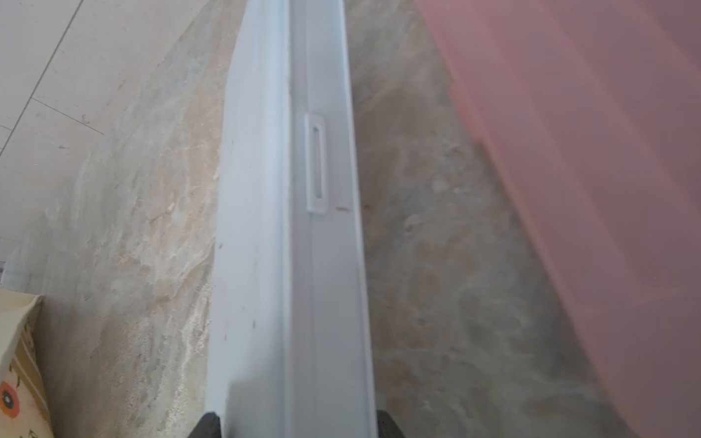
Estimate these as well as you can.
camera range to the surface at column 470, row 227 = 118 mm
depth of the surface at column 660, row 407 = 85 mm
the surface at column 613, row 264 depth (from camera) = 95 mm
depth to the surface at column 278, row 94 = 89 mm
